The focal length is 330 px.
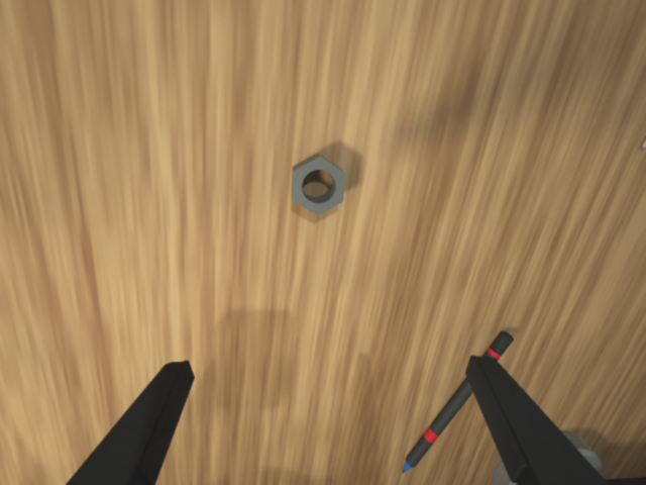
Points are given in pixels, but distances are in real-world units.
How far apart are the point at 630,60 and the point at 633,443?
336mm

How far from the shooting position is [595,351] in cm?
25.5

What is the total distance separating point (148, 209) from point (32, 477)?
8.51 inches

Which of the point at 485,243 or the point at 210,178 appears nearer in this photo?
the point at 210,178

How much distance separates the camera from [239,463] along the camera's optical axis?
0.249 metres

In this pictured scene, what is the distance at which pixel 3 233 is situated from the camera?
0.544ft

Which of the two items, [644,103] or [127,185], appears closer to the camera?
[127,185]

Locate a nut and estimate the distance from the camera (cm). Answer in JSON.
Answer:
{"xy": [329, 195], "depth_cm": 17.2}

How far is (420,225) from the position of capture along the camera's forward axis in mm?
195

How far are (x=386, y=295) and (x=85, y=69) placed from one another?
7.57 inches

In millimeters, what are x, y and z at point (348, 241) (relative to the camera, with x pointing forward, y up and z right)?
(193, 0, 15)

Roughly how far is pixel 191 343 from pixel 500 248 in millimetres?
201

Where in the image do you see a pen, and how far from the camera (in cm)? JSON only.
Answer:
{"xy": [452, 406], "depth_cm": 24.6}

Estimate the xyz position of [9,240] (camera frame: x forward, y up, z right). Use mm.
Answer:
(168, 1, -158)

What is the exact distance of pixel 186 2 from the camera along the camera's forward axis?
14.1cm

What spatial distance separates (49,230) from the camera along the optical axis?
6.63 inches

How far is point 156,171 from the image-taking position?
16.4 centimetres

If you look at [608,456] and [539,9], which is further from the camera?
[608,456]

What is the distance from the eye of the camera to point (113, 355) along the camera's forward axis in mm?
200
